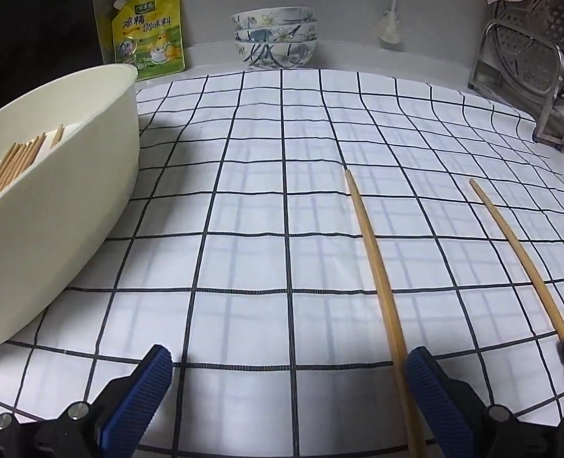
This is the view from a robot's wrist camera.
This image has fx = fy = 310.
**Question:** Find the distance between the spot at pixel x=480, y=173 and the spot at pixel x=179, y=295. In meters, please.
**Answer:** 0.270

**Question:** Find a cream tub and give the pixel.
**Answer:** x=57, y=249

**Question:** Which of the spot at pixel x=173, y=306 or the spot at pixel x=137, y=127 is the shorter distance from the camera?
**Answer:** spot at pixel x=173, y=306

